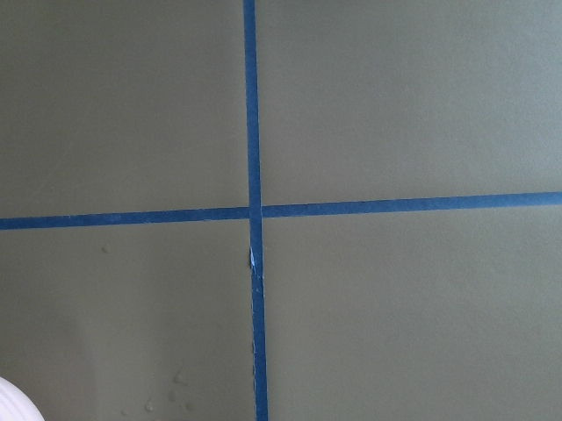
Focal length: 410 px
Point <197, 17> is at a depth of 14.0 inches.
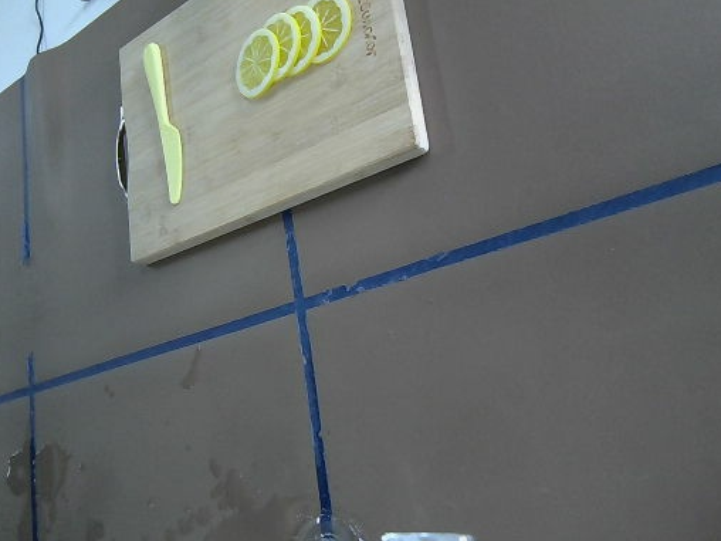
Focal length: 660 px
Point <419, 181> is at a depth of 19.1 inches.
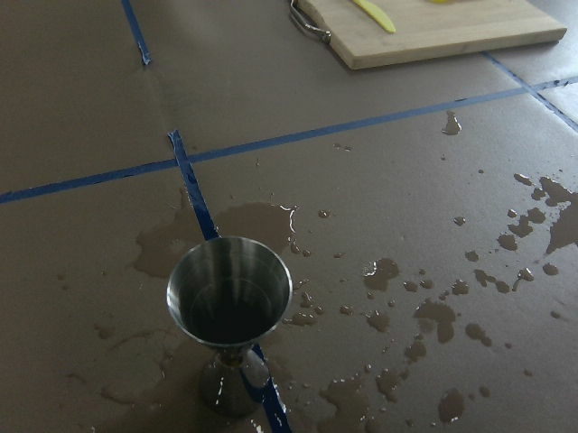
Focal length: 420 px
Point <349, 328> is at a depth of 11.0 inches.
